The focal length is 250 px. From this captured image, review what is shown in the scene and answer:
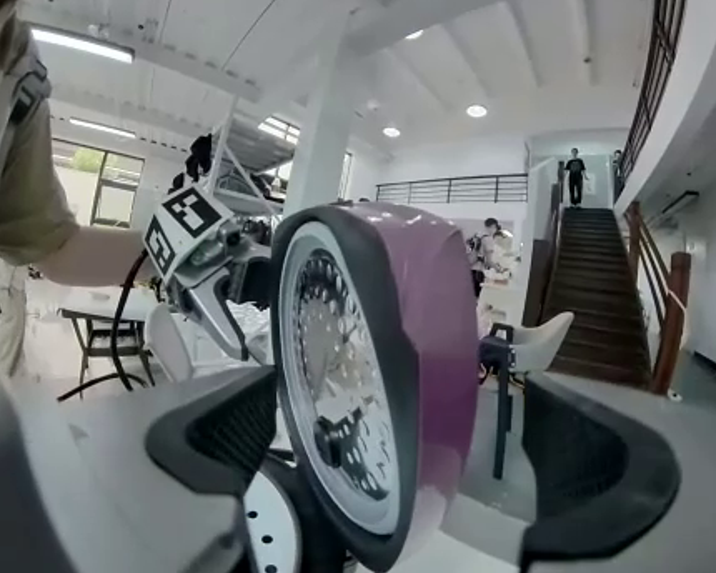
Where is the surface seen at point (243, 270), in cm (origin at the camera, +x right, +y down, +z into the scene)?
(-14.1, -1.7, 30.2)

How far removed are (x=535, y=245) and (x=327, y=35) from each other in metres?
2.600

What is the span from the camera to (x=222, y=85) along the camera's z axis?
2004 millimetres

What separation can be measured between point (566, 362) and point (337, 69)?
3339 mm

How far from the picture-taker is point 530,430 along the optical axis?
7.2 centimetres

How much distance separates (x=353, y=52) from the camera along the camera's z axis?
1281 millimetres

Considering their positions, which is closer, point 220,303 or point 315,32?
point 220,303

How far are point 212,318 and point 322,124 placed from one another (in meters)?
1.456

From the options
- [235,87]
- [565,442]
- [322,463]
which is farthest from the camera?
[235,87]

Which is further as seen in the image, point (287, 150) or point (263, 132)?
point (287, 150)

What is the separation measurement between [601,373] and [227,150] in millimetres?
3564

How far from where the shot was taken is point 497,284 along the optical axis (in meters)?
2.830

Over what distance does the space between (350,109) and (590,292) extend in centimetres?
359.9

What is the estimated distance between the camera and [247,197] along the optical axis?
138.5 cm

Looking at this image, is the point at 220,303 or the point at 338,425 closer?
the point at 338,425

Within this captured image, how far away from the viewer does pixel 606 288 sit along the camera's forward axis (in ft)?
7.919

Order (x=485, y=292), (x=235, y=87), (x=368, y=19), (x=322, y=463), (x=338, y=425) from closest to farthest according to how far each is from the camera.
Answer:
(x=338, y=425) < (x=322, y=463) < (x=368, y=19) < (x=235, y=87) < (x=485, y=292)

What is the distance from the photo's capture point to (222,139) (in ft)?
3.856

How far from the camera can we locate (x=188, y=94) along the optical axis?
2.454m

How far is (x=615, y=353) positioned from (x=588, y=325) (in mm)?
503

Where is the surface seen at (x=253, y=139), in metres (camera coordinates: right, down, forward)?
(-0.727, -0.955, 1.468)

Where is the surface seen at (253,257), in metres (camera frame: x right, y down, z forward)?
(-0.129, -0.034, 0.303)

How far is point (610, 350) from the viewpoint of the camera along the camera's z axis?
189.0 centimetres
